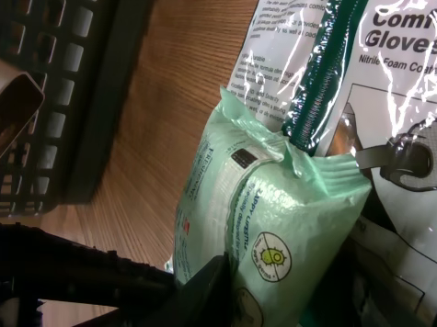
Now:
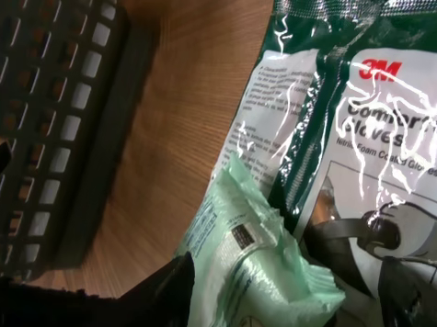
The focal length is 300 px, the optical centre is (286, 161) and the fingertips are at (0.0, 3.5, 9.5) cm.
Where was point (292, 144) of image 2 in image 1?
[307, 71]
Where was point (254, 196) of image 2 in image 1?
[253, 127]
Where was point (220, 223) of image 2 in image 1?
[217, 155]
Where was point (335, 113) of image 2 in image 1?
[358, 27]
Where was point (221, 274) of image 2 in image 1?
[223, 203]
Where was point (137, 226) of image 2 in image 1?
[145, 163]
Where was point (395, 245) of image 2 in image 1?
[426, 172]
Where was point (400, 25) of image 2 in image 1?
out of view
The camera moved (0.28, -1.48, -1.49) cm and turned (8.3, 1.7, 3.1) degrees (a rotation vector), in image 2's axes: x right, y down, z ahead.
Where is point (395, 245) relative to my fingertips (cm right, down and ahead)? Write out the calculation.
Match in image 1: (426, 172)
Lens distortion: small
Without the rotation = (426, 172) rotated by (-8.3, -1.7, -3.1) degrees = (419, 208)
Shift in y = 208 - 245 = -37 px
Pixels from centre = 208 - 161 = 47 px
Depth = (focal length * move down - pixels from centre * move ahead) / shift = (300 * (-1.48) - 47 * (-1.49)) / (-37) = (-444 - (-70.03)) / (-37) = -373.97 / (-37) = 10.1 cm
Right of the camera = (x - centre x) * depth / focal length = (395 - 286) * 10.1 / 300 = 3.7 cm
Down from the camera = (y - centre y) * depth / focal length = (245 - 161) * 10.1 / 300 = 2.8 cm
Offset = (right, down, depth) - fingertips = (3.7, 2.8, 10.1) - (0.0, 3.5, 9.5) = (3.7, -0.7, 0.6) cm
Would the fingertips close on that exact spot? maybe
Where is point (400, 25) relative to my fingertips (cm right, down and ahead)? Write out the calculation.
Match in image 1: out of view, so can't triangulate
Depth by eye ~ 11.3 cm
Right of the camera = (x - centre x) * depth / focal length = (400 - 286) * 11.3 / 300 = 4.3 cm
Down from the camera = (y - centre y) * depth / focal length = (25 - 161) * 11.3 / 300 = -5.1 cm
Offset = (right, down, depth) - fingertips = (4.3, -5.1, 11.3) - (0.0, 3.5, 9.5) = (4.3, -8.6, 1.8) cm
Would the fingertips close on that exact spot? no
